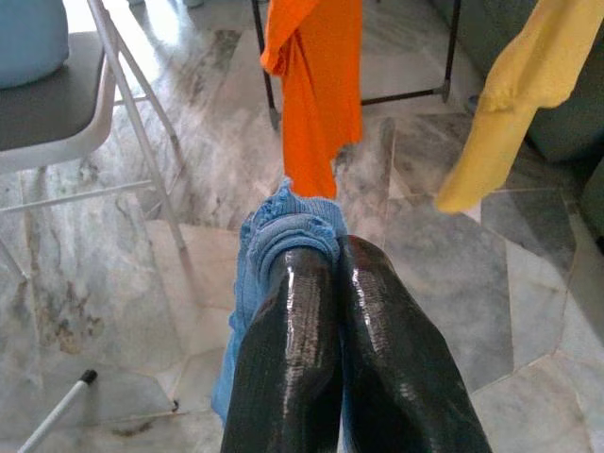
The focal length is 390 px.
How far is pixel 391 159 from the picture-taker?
105.7 centimetres

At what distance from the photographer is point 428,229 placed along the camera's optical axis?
94.9 cm

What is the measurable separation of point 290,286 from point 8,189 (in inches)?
50.29

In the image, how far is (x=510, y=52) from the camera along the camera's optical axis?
549 mm

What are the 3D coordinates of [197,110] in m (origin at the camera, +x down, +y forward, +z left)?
(-0.350, 1.174, 0.333)

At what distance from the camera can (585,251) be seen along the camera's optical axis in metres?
0.900

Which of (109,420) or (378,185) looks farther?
(378,185)

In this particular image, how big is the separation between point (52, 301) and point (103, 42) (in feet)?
1.965

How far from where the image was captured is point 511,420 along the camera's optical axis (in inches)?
29.52

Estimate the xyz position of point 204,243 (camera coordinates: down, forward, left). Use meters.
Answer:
(0.049, 0.953, 0.253)

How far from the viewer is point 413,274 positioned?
35.26 inches

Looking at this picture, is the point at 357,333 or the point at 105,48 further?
the point at 105,48

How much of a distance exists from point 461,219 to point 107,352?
89.1cm

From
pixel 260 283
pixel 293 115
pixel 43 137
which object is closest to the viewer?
pixel 260 283

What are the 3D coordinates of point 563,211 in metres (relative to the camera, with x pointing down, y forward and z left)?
(-0.031, 0.949, -0.646)

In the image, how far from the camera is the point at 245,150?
109.1 cm

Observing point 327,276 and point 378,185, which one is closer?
point 327,276

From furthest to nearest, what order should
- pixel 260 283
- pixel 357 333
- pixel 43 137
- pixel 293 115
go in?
pixel 43 137, pixel 293 115, pixel 260 283, pixel 357 333

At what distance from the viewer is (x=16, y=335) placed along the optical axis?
0.868 meters

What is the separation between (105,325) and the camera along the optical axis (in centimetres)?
86.8

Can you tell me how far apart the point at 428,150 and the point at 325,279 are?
3.516ft

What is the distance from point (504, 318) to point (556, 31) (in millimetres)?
594
